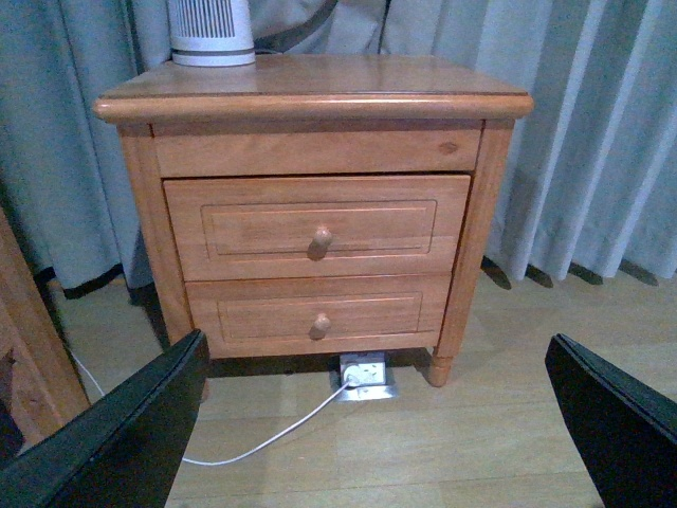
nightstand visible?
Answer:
Yes.
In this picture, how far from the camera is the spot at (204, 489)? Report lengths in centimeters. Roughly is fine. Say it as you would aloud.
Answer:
Fifty-seven centimetres.
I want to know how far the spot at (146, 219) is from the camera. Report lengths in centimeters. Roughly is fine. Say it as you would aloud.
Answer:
Forty-eight centimetres.
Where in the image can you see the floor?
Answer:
(465, 434)
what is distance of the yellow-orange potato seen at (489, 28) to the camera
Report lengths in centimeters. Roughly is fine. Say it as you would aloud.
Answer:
Not found.
